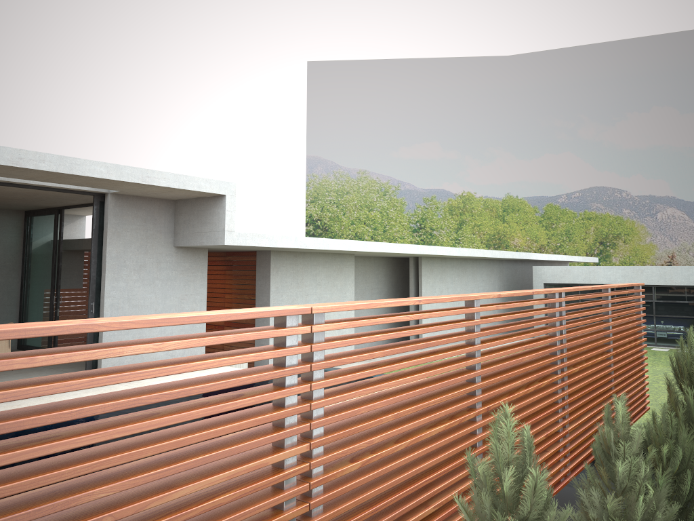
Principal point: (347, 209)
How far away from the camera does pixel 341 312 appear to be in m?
16.0

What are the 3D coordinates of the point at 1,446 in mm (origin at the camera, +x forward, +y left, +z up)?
(1732, 1000, -681)

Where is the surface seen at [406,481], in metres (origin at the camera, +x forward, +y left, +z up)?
(3.41, -0.34, -1.54)

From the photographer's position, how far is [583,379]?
6161 millimetres

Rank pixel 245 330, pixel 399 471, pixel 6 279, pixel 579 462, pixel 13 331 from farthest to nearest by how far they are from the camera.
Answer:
pixel 6 279
pixel 579 462
pixel 399 471
pixel 245 330
pixel 13 331

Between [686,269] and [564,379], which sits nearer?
[564,379]

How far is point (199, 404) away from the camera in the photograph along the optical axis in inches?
89.4

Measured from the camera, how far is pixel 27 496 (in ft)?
5.92

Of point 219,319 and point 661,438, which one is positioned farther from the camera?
point 661,438

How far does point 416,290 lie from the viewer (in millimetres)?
19865

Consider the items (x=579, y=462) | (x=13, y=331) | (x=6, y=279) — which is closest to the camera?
(x=13, y=331)

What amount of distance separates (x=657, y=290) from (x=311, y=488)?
21.3m

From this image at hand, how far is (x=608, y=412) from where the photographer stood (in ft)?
13.2

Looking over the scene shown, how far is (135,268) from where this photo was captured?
11130 mm

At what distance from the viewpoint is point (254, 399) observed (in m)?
2.41

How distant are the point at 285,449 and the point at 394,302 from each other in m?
1.02

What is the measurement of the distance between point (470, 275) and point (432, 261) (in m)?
2.94

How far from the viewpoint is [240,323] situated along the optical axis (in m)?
14.8

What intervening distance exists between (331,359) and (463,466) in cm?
168

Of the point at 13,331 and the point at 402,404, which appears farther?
the point at 402,404

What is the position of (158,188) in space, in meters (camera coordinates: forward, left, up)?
(10.16, 3.20, 0.37)

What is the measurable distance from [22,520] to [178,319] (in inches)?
28.9

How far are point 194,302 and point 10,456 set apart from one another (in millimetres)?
10770
